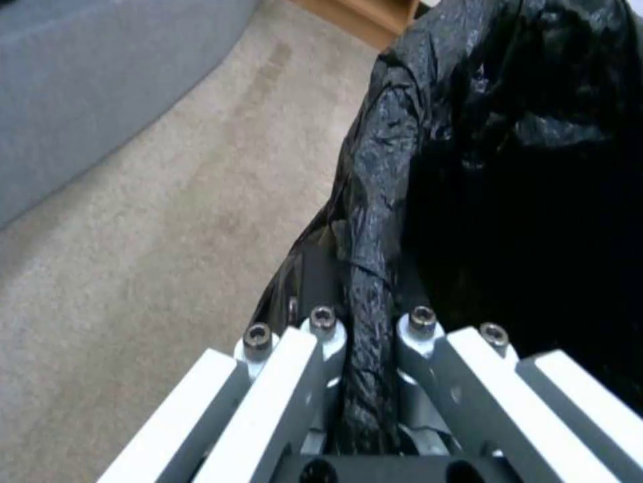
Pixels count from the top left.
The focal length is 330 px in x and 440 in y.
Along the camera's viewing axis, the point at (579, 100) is 158 mm out.
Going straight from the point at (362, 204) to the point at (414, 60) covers 57 mm.
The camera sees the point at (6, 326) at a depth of 363 mm.
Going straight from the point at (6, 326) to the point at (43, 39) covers 244 mm.
